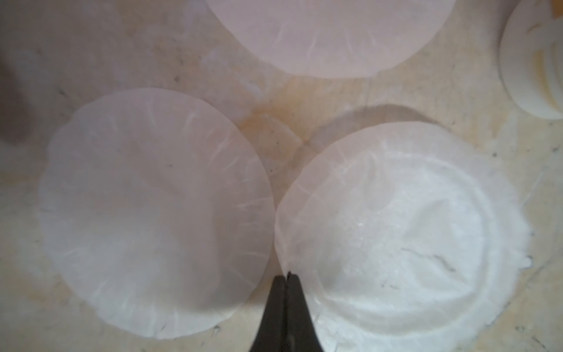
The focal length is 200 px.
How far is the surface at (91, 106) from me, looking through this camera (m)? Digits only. 0.094
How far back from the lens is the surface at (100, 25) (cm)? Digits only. 9.1
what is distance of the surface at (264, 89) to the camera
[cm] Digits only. 9.4
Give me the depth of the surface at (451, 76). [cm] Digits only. 9.4
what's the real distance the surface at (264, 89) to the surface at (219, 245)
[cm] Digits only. 7.6
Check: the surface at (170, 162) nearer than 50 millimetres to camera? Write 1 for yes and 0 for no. 0
